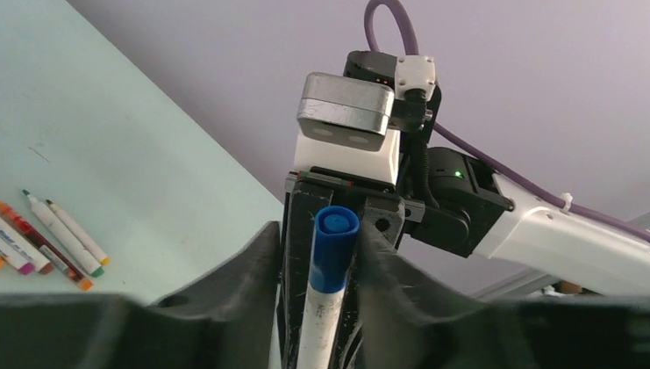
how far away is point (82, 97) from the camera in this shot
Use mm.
Estimated at 489 millimetres.
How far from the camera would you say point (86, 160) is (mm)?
Close to 443 millimetres.
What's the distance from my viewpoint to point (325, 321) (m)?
It's 0.153 metres away.
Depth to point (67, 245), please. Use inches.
The depth is 14.5 inches.
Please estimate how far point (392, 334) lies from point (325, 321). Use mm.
93 millimetres or so.
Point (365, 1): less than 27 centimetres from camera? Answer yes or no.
no
